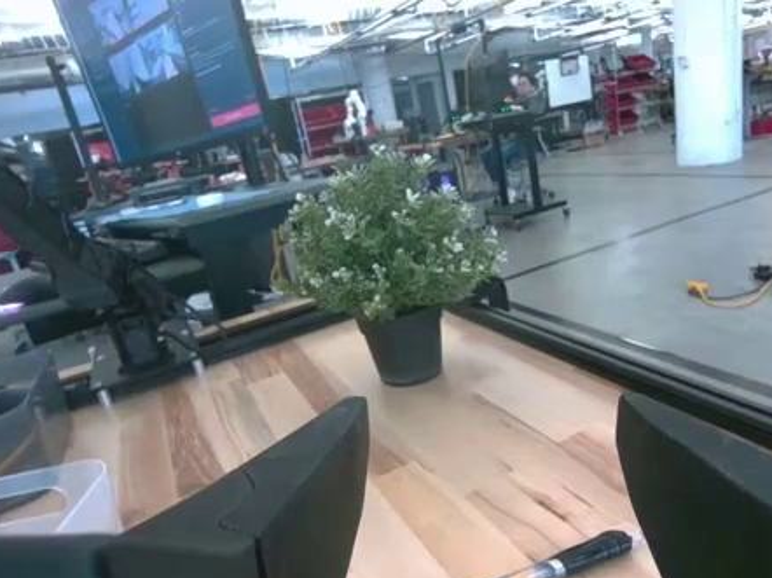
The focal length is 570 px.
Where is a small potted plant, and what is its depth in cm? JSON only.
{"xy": [395, 255], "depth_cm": 47.4}
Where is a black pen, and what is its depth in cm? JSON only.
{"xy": [613, 543], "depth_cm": 31.1}
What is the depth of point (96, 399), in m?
0.663
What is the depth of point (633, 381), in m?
0.478
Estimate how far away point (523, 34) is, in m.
4.904
